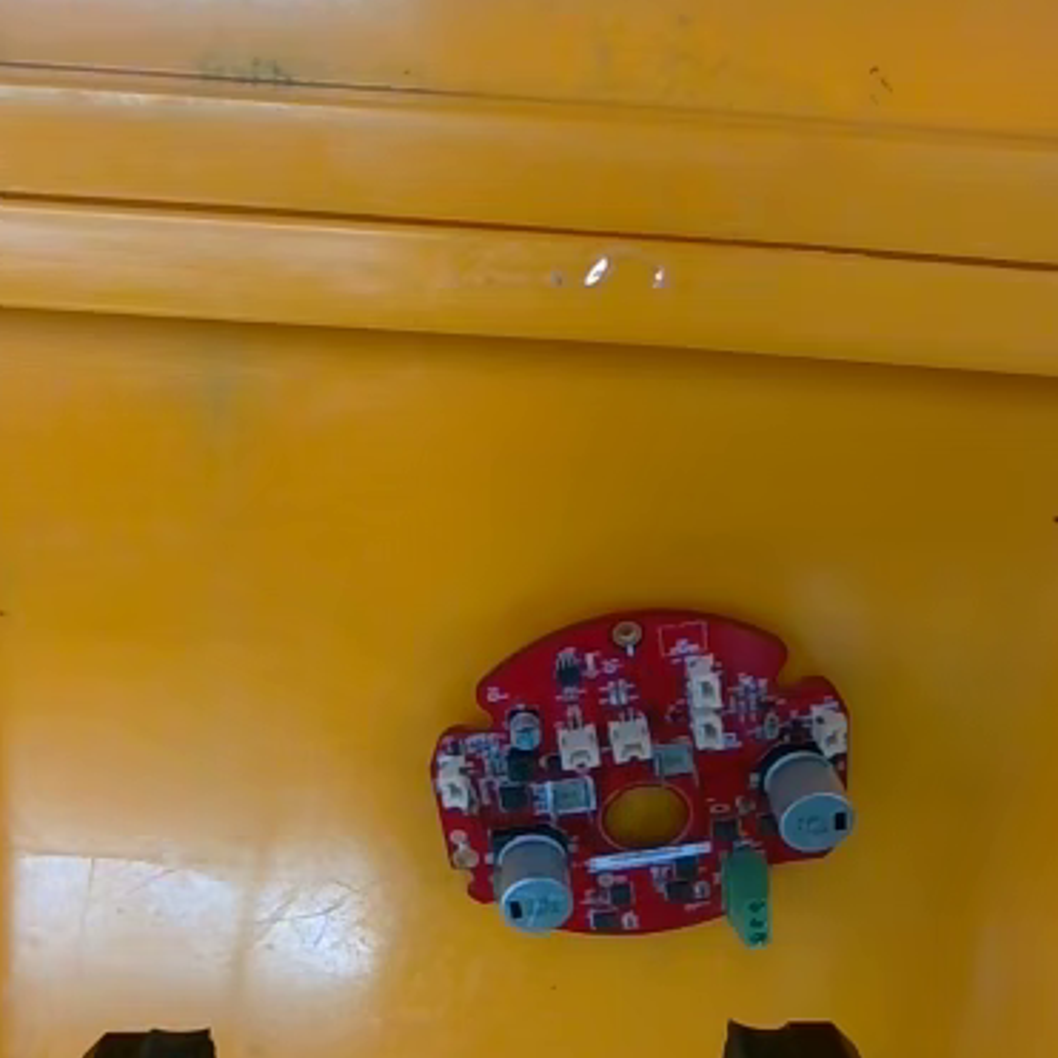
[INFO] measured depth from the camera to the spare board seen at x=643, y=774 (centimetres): 24.9
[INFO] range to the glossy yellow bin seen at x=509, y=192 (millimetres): 157
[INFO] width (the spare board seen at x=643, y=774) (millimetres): 88
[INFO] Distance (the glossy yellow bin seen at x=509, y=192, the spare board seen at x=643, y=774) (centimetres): 14.1
